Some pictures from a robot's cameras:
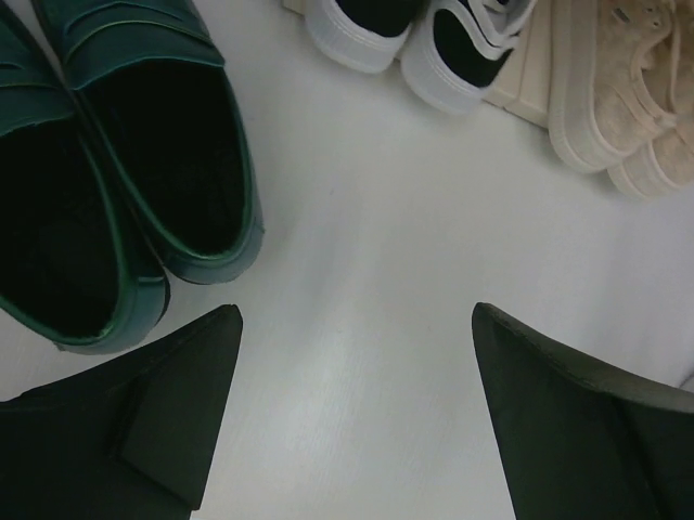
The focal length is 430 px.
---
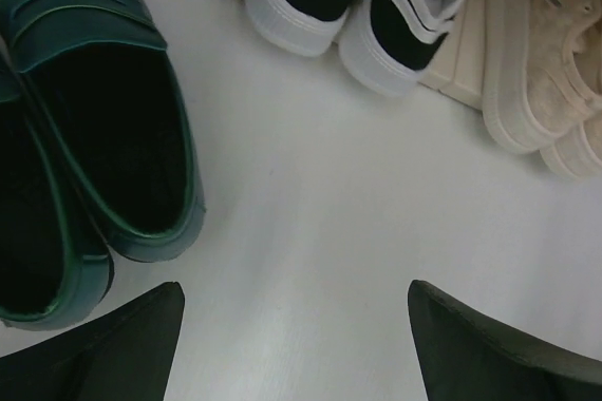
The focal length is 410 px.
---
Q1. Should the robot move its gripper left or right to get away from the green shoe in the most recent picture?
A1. right

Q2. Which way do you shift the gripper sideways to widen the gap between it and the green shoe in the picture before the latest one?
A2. right

